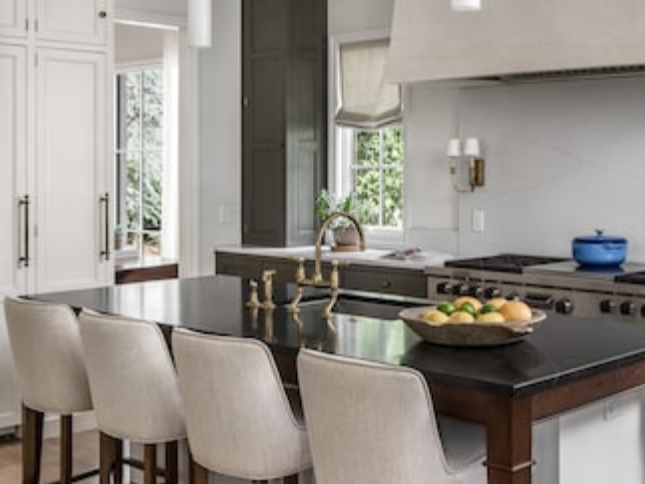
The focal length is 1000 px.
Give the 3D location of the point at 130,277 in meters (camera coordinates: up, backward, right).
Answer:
(-0.24, -7.13, -1.30)

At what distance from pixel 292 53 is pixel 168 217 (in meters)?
2.02

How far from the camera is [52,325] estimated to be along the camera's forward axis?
12.2 ft

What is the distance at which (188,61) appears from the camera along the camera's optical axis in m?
6.66

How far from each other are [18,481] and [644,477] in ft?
9.27

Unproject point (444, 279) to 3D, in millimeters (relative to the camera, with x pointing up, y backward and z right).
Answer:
(-188, -5091, 620)

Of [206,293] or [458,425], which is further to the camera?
[206,293]

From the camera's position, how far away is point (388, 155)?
6.42 meters

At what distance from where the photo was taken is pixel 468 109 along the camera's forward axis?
5.68 meters

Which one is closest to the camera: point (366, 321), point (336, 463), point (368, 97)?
point (336, 463)

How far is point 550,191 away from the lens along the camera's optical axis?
17.3ft

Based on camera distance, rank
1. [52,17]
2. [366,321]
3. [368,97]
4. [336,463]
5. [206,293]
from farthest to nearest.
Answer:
1. [368,97]
2. [52,17]
3. [206,293]
4. [366,321]
5. [336,463]

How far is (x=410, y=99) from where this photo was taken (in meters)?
6.06

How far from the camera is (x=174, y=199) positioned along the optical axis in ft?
25.6

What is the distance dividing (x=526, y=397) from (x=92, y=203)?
3648mm

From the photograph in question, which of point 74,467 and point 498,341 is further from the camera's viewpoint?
point 74,467

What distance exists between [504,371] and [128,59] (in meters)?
6.69

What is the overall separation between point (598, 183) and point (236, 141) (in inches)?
104

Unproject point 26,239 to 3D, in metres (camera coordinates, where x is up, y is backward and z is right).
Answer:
(0.02, -5.33, -1.49)

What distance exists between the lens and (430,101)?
5.95 m

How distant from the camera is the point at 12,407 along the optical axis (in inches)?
210

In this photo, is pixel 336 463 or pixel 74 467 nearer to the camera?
pixel 336 463

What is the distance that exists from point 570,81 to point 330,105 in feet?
6.27
